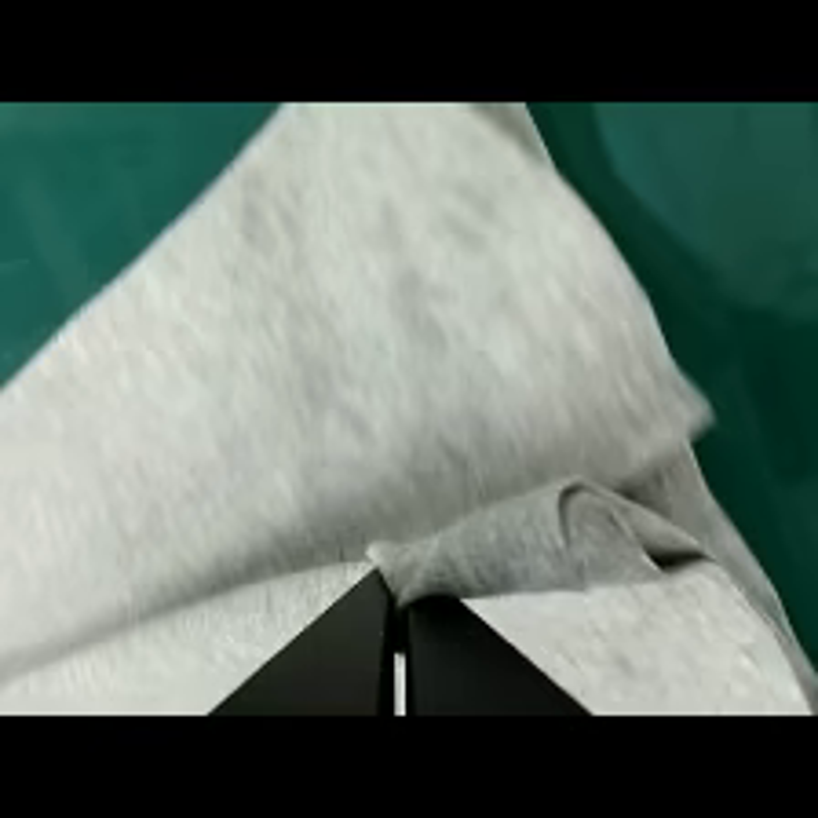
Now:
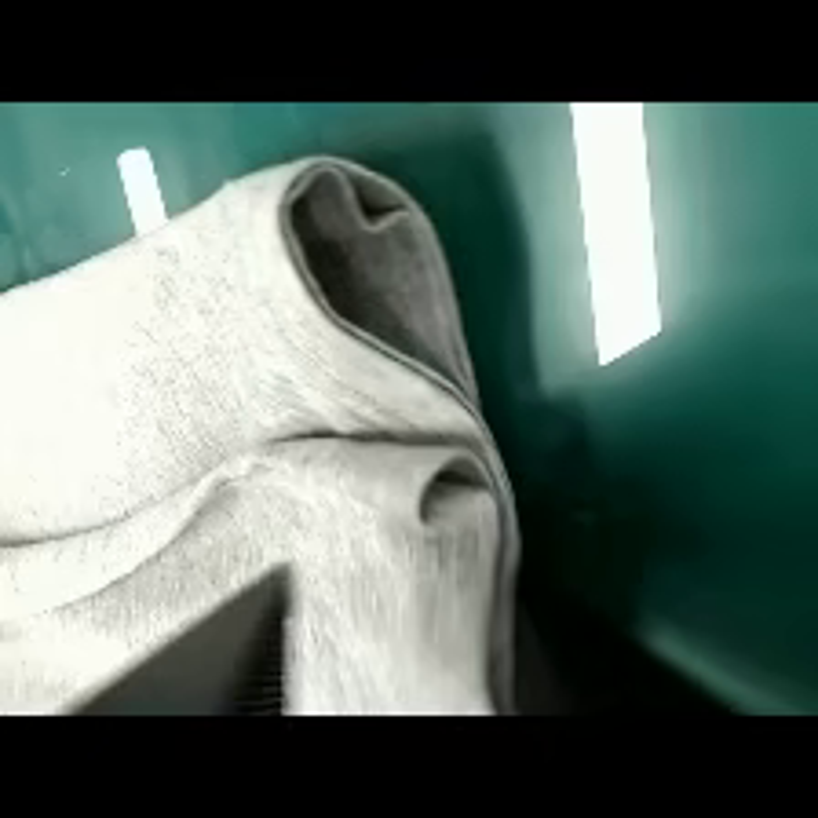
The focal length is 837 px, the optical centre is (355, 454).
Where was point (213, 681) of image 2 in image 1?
on the gripper
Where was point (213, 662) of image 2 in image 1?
on the gripper
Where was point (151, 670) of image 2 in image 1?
on the gripper
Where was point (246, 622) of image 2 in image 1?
on the gripper
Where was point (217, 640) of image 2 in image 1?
on the gripper
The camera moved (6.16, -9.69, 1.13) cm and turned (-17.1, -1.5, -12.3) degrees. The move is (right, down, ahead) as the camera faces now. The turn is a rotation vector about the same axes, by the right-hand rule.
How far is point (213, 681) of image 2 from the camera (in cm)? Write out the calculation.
Same point in image 1: it moves with the camera, so can't triangulate
Depth by eye ~ 11.8 cm
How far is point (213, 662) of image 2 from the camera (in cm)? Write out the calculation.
Same point in image 1: it moves with the camera, so can't triangulate
Depth by eye ~ 12.1 cm
